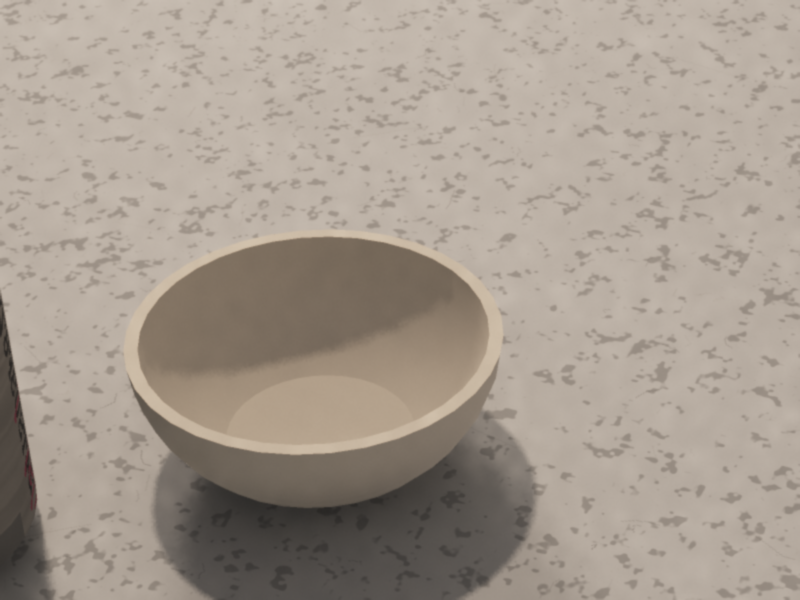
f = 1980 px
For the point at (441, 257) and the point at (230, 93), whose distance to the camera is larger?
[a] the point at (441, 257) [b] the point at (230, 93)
[b] the point at (230, 93)
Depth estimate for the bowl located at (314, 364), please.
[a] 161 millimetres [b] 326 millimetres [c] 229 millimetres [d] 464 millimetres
[d] 464 millimetres
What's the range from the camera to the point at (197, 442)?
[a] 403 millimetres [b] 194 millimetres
[a] 403 millimetres
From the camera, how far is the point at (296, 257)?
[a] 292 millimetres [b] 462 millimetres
[b] 462 millimetres
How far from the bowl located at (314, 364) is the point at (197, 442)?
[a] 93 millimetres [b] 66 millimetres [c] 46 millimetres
[b] 66 millimetres
